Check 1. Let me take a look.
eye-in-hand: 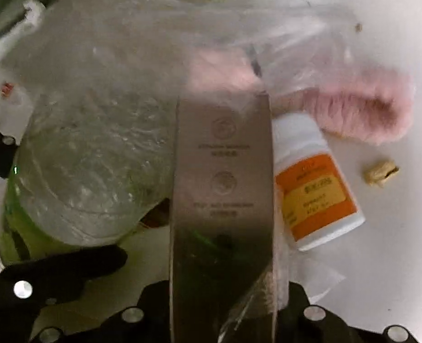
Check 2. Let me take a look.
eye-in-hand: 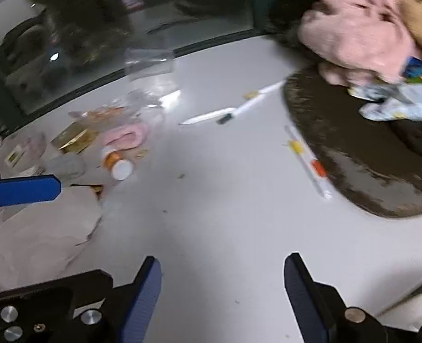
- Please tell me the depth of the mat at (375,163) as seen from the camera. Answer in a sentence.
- From where the picture was taken, the mat at (375,163) is about 0.386 meters away.
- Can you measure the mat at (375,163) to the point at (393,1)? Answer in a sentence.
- The segment joining the mat at (375,163) and the point at (393,1) has a length of 0.318 meters.
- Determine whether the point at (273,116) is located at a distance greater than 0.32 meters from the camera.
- yes
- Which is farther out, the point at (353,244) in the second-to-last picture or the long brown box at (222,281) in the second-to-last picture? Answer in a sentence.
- Comparing the long brown box at (222,281) in the second-to-last picture and the point at (353,244) in the second-to-last picture, the more distant object is the point at (353,244) in the second-to-last picture.
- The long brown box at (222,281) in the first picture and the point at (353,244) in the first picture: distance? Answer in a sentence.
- The point at (353,244) in the first picture lies at a distance from the long brown box at (222,281) in the first picture of about 0.112 meters.
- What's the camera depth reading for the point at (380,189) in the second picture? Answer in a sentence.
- The distance between the camera and the point at (380,189) in the second picture comes out to 0.360 meters.
